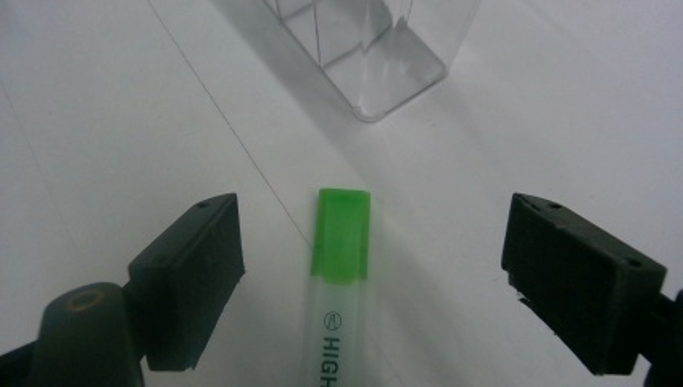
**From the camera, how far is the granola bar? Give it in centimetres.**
I can't spot any granola bar.

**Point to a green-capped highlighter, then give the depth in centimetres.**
343,266, 14.6 cm

